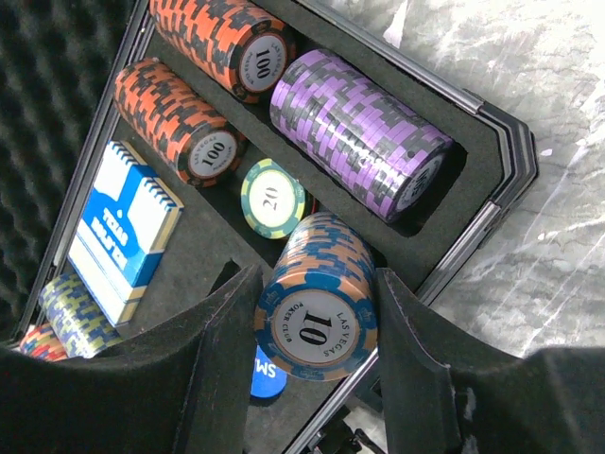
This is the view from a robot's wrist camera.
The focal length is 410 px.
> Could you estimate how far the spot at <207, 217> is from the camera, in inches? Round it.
8 in
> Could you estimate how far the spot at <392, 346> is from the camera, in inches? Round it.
4 in
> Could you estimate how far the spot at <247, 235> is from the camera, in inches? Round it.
8 in
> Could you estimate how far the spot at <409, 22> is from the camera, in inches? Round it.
8 in
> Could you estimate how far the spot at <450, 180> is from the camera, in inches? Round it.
6 in
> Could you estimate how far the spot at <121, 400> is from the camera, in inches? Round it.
2 in
